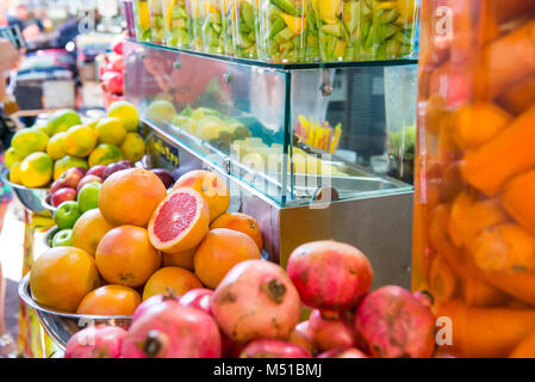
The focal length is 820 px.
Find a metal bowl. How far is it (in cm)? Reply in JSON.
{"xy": [66, 320], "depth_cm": 117.6}
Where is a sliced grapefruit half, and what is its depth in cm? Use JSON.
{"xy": [179, 221], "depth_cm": 123.0}
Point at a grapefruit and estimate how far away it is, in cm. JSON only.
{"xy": [63, 277], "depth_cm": 121.7}
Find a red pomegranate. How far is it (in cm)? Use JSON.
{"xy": [173, 334], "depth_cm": 83.9}
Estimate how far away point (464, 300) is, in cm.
89.7
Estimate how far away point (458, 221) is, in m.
0.897
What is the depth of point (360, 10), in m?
1.261
